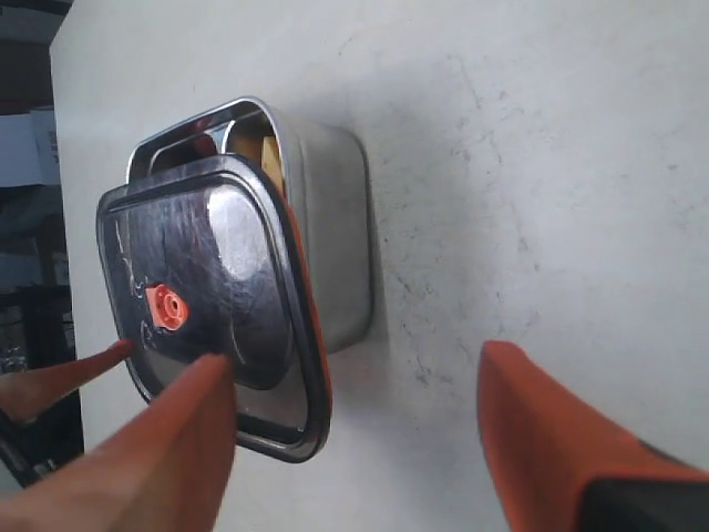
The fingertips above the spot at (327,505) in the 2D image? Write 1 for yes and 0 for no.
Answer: 1.
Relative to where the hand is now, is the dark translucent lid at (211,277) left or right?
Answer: Left.
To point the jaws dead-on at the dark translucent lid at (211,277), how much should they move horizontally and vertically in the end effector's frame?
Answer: Left: 2.7 inches and down: 1.3 inches.
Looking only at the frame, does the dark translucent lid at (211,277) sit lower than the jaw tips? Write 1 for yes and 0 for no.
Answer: 0.
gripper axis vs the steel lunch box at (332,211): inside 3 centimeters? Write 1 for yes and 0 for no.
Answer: 1
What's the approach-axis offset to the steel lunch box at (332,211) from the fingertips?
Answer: About 6.5 inches.
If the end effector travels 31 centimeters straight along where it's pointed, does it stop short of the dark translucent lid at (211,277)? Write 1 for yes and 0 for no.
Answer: 0
